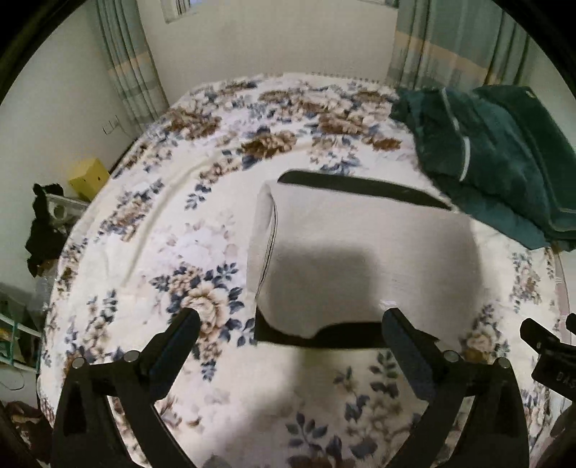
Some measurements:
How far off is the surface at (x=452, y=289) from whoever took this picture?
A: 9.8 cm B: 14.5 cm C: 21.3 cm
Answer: C: 21.3 cm
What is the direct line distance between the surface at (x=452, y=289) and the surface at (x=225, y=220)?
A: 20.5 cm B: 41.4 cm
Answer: B: 41.4 cm
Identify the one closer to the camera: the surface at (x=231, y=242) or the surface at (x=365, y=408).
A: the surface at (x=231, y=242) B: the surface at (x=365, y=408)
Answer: B: the surface at (x=365, y=408)
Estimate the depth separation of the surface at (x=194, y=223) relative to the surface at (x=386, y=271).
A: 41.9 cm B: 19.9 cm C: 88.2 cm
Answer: B: 19.9 cm
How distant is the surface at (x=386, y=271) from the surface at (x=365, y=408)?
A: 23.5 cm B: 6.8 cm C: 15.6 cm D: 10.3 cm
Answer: A: 23.5 cm
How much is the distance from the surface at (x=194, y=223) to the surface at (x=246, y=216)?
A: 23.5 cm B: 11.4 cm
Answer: B: 11.4 cm
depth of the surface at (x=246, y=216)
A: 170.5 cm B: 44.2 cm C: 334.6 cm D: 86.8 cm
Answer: B: 44.2 cm
